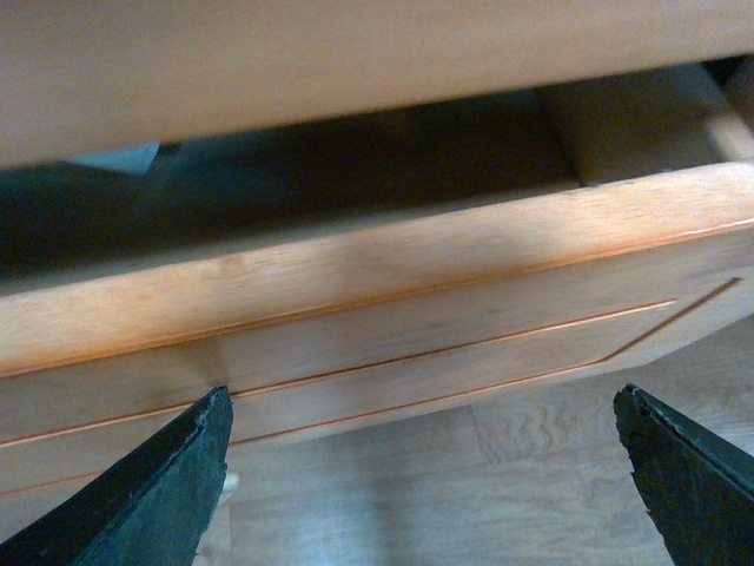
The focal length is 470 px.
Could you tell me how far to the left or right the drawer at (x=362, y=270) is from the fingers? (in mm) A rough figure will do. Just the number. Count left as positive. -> +10
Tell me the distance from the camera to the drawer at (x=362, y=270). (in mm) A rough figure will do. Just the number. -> 73
